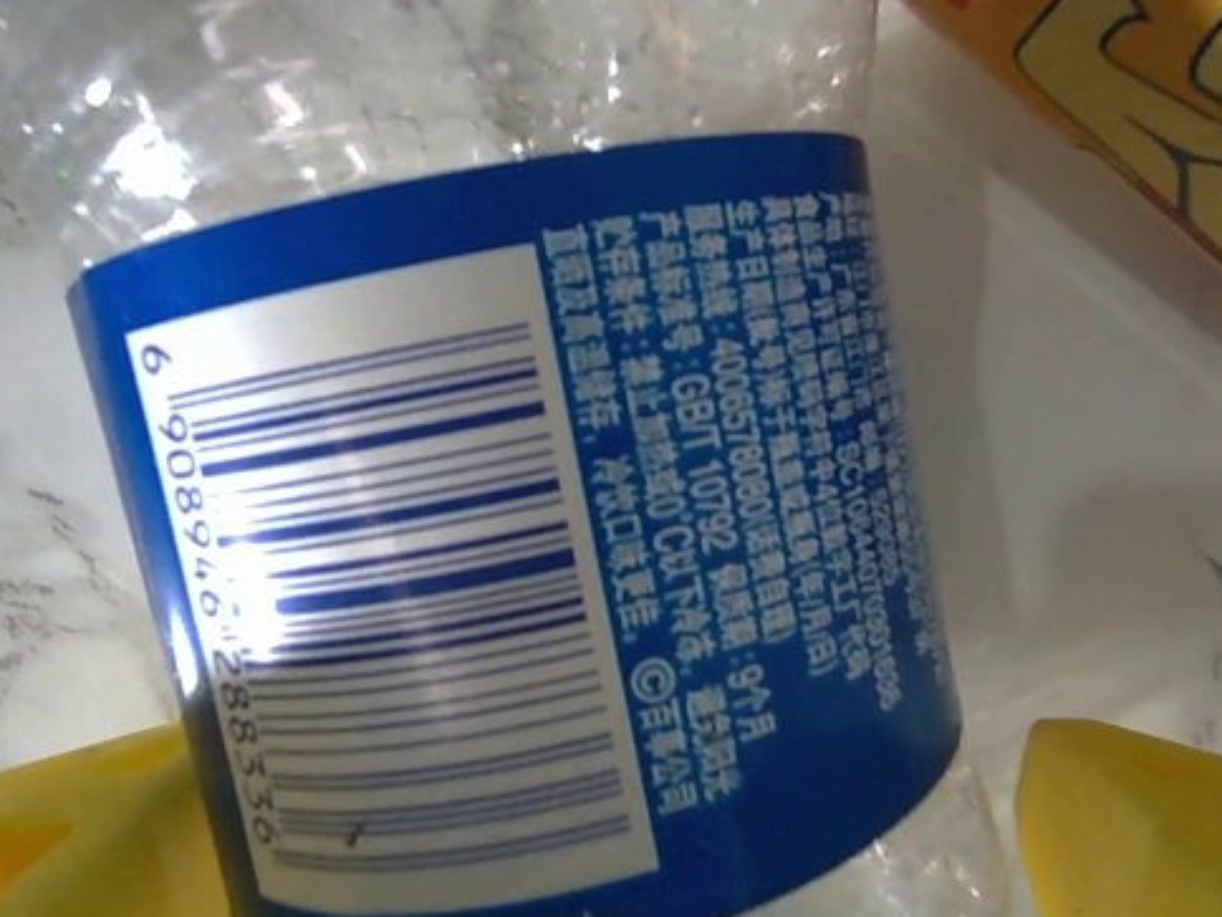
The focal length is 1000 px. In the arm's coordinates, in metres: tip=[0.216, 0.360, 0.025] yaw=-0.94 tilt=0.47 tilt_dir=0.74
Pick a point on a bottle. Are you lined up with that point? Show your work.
Bottle: pixel (427, 99)
Going straight down, the gripper lands at: (661, 725)
Gap right in the picture ≈ -0.025 m
Gap up in the picture ≈ 0.067 m
Picture right, in the arm's axes = (cos(yaw), sin(yaw)) = (cos(-0.94), sin(-0.94)) = (0.590, -0.808)
Picture up, in the arm's axes = (-sin(yaw), cos(yaw)) = (0.808, 0.590)
Move = gap right × picture right + gap up × picture up = -0.025 × (0.590, -0.808) + 0.067 × (0.808, 0.590) = (0.039, 0.060) m
Target = tip + move = (0.216, 0.360) + (0.039, 0.060) = (0.255, 0.420) m
Distance to move = √(0.039² + 0.060²) = 0.072 m
Lined up (within 0.02 m)? 0.072 ≥ 0.02, so no
